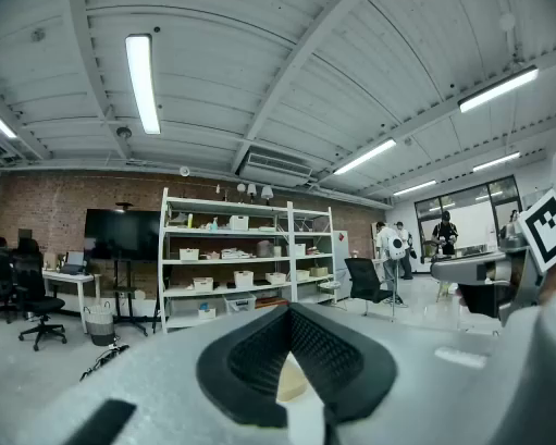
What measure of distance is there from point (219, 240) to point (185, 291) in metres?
1.082

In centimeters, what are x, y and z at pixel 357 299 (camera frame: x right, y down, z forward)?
(173.1, 170.5, 318.1)

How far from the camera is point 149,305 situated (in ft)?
7.072

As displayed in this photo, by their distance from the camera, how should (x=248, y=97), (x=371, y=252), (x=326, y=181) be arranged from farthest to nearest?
(x=371, y=252)
(x=326, y=181)
(x=248, y=97)

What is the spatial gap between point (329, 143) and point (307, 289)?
3.042 metres

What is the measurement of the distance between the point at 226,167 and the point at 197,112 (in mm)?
1491

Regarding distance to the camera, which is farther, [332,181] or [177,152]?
[332,181]

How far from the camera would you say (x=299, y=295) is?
3.314m

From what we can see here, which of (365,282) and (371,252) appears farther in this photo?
(371,252)

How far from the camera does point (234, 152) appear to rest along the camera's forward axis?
9.447 feet

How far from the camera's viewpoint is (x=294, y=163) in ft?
9.919

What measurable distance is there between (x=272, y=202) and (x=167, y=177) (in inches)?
85.98

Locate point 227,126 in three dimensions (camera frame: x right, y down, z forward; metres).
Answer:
(-0.766, -1.451, 2.227)

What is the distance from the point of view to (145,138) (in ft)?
6.925

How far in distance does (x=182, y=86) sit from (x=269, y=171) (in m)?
1.983

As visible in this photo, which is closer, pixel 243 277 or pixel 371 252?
pixel 243 277

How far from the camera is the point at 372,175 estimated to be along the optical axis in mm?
3894

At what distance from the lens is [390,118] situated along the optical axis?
1.950 m

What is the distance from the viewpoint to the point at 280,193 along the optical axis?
12.297 feet

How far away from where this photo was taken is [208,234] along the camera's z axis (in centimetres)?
260.2

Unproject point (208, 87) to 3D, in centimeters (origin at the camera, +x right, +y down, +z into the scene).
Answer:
(-83.2, -158.7, 152.3)

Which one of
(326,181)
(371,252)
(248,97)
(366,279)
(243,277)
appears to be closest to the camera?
(248,97)

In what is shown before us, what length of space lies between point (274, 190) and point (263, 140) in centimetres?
127.4
